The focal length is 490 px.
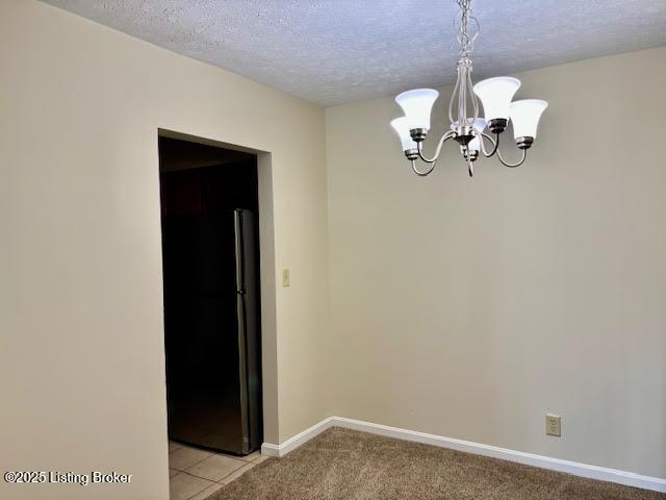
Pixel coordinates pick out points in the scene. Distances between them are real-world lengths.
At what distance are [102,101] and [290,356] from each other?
189 cm

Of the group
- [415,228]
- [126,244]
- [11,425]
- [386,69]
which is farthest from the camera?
[415,228]

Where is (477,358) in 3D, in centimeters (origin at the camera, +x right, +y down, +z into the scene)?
(90, 68, 303)

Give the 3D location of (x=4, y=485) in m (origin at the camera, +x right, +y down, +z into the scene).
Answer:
(-1.20, 0.86, 1.78)

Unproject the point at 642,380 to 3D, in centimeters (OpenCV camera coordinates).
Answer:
(165, 70, 258)

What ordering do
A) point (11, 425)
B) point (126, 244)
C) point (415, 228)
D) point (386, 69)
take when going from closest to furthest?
point (11, 425) → point (126, 244) → point (386, 69) → point (415, 228)

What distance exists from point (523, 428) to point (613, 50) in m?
2.16

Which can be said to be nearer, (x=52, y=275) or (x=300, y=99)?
(x=52, y=275)

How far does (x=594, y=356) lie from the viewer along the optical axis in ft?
8.85

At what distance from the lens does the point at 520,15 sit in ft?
6.86

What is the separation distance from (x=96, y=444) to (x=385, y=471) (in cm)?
160

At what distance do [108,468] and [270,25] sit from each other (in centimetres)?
207

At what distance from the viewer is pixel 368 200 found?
3.38 m

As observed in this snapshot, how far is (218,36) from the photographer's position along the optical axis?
2268 mm

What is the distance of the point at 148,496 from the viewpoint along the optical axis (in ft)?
7.51

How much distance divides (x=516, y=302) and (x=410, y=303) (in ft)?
2.22

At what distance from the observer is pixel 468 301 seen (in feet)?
9.98

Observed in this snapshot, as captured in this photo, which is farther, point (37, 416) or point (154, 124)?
point (154, 124)

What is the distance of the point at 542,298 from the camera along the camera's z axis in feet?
9.25

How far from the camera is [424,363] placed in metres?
3.21

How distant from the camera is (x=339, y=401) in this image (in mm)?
3557

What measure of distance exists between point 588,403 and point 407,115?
1.97 metres
